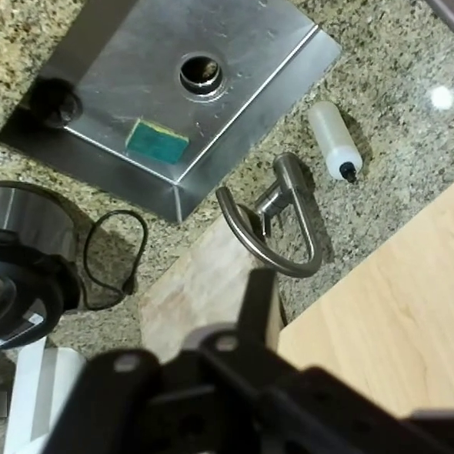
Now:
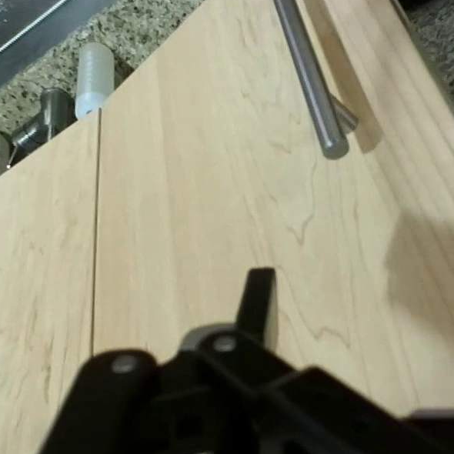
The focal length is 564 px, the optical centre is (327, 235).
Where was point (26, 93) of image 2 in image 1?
[261, 163]
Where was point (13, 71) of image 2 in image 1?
[244, 146]
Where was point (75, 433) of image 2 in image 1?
on the gripper
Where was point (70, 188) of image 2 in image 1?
out of view
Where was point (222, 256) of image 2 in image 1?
out of view
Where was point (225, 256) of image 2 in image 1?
out of view
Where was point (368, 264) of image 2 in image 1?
out of view
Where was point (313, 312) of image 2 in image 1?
out of view
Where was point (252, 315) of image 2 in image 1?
on the gripper
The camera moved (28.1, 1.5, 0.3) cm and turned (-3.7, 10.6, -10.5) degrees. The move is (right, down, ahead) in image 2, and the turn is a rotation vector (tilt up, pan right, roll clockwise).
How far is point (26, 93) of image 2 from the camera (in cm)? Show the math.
Match in image 1: (261, 163)
Lens distortion: small
Without the rotation = (261, 163) rotated by (3.7, -10.6, 10.5) degrees = (169, 101)
Shift in x = 169 - 26 = 143 px
Pixels from centre = 169 - 327 = -158 px
Depth = (focal length * move right - pixels from centre * move ahead) / shift = (564 * 28.1 - (-158) * 0.3) / 143 = (15848.4 - (-47.4)) / 143 = 15895.8 / 143 = 111.2 cm
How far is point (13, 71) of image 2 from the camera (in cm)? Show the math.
Match in image 1: (244, 146)
Lens distortion: small
Without the rotation = (244, 146) rotated by (3.7, -10.6, 10.5) degrees = (154, 79)
Shift in x = 154 - 13 = 141 px
Pixels from centre = 154 - 327 = -173 px
Depth = (focal length * move right - pixels from centre * move ahead) / shift = (564 * 28.1 - (-173) * 0.3) / 141 = (15848.4 - (-51.9)) / 141 = 15900.3 / 141 = 112.8 cm
